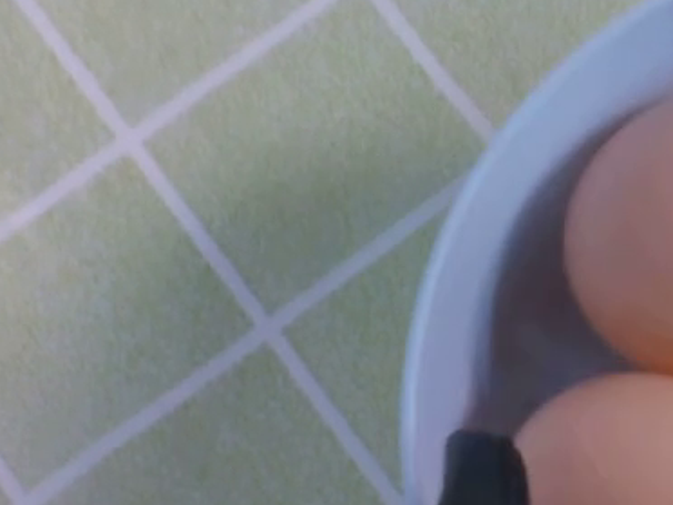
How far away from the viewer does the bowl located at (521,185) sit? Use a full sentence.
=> The camera sees the bowl located at (521,185) at a depth of 14.6 cm.
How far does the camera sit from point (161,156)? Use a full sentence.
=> The estimated depth of point (161,156) from the camera is 20.4 cm.
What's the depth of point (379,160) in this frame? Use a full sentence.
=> From the look of it, point (379,160) is 19.9 cm from the camera.
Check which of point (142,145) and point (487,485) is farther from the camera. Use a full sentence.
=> Seen from the camera, of point (142,145) and point (487,485) the further one is point (142,145).
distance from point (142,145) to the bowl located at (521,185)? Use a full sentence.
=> The estimated distance from the bowl located at (521,185) to point (142,145) is 8.5 cm.
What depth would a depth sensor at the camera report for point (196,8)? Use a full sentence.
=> Looking through the camera, point (196,8) is about 21.0 cm away.
